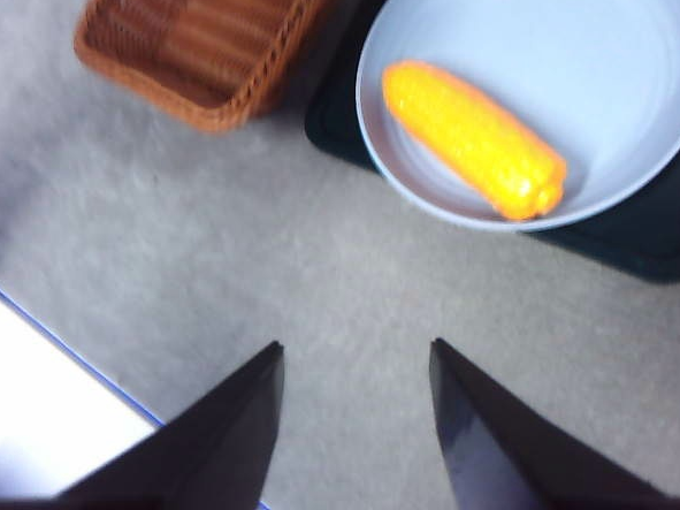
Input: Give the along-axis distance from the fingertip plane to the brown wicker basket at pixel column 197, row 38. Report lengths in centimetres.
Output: 35.8 centimetres
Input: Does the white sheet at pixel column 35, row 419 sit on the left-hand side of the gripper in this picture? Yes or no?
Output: yes
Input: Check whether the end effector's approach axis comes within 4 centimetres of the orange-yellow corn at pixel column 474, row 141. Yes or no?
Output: no
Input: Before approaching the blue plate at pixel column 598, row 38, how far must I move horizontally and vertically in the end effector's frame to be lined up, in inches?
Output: right by 5.8 inches, up by 2.6 inches
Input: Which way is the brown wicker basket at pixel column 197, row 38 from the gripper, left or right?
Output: left
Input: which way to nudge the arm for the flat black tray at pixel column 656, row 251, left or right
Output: right
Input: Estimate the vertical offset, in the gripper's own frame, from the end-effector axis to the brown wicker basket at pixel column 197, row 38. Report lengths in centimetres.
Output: up by 6.6 centimetres
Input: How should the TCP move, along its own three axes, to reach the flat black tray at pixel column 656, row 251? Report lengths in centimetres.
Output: right by 16.3 centimetres, down by 4.0 centimetres, forward by 15.5 centimetres
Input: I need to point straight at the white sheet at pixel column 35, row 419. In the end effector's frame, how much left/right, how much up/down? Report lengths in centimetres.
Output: left by 24.9 centimetres, down by 21.1 centimetres
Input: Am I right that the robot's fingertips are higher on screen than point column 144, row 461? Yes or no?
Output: yes
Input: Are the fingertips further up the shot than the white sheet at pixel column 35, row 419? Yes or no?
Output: yes
